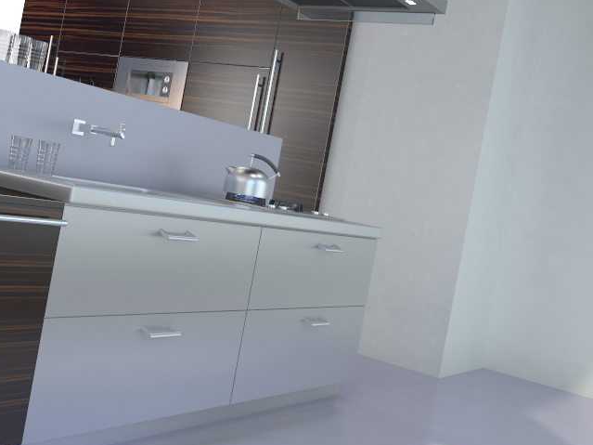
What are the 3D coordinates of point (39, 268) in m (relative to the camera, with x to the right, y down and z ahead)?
(-0.78, 0.14, 2.45)

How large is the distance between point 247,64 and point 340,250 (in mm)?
2782

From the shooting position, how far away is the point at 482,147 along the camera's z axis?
5.36 metres

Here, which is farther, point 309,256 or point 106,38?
point 106,38

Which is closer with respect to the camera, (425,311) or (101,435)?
(101,435)

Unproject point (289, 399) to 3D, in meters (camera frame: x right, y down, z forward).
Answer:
(-0.04, 0.84, 3.98)

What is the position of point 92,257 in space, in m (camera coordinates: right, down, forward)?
(-0.66, 0.11, 2.63)

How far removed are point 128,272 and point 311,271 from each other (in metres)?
1.23

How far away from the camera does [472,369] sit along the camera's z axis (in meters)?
5.95

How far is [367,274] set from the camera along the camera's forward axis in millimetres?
4324

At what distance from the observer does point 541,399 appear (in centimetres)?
539

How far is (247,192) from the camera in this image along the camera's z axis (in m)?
3.80

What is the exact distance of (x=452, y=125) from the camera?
5.47 m

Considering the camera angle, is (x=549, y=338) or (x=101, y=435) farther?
(x=549, y=338)

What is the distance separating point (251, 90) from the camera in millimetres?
6254

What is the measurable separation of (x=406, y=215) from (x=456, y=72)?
39.2 inches

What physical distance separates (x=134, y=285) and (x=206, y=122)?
4.85 feet

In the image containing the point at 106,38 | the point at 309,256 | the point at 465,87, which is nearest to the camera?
the point at 309,256

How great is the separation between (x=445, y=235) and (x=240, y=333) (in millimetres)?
2376

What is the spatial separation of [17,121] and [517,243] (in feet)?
13.2

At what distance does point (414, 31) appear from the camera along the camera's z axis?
565 cm

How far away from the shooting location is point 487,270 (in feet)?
19.2

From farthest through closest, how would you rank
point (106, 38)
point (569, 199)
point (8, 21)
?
point (8, 21) > point (106, 38) > point (569, 199)
